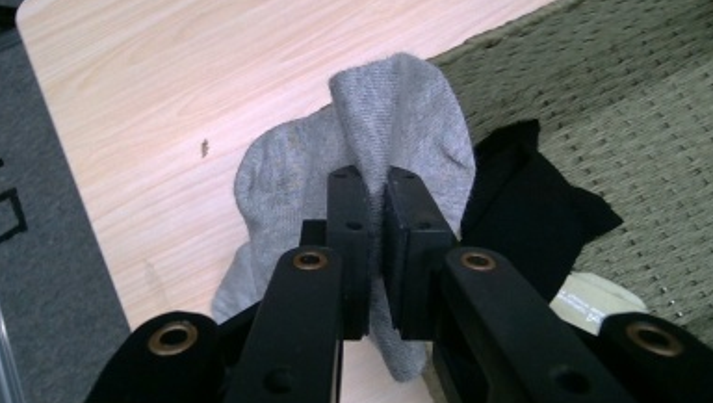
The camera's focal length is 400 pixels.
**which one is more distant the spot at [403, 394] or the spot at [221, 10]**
the spot at [221, 10]

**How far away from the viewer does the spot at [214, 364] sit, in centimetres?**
5.9 centimetres

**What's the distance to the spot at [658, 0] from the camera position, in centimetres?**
28.8 centimetres

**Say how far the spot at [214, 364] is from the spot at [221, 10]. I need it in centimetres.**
37.3 centimetres

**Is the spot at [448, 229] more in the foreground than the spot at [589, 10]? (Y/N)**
Y

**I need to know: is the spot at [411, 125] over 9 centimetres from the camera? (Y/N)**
Y

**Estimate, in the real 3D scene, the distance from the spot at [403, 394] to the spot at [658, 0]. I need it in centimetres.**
33.4 centimetres

